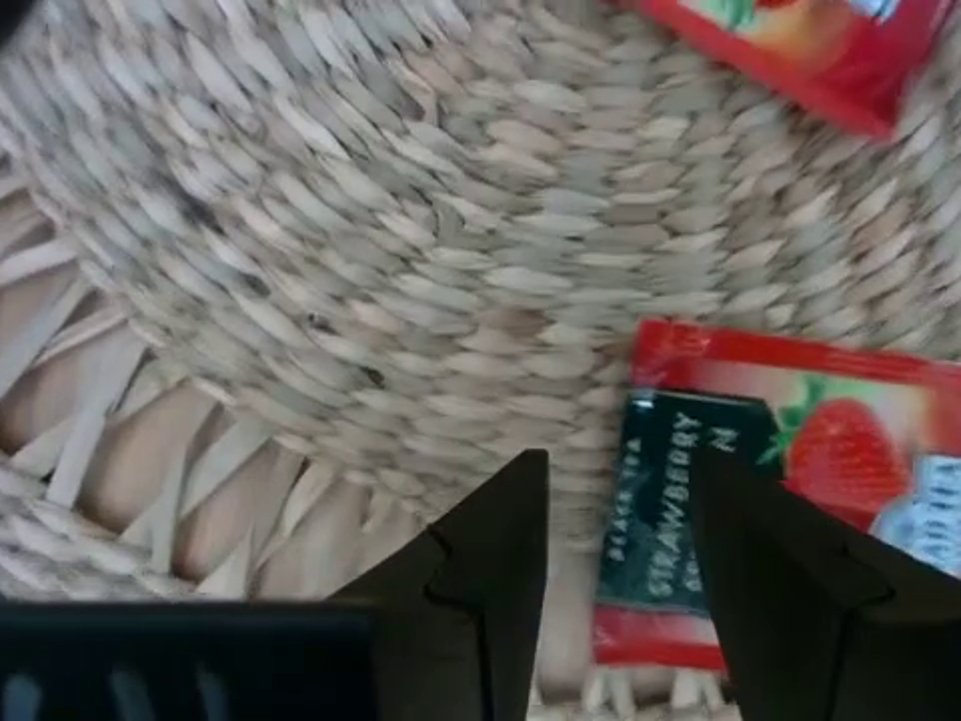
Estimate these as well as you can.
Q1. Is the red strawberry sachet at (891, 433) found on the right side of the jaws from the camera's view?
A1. yes

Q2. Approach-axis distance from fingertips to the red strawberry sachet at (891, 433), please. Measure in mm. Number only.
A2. 17

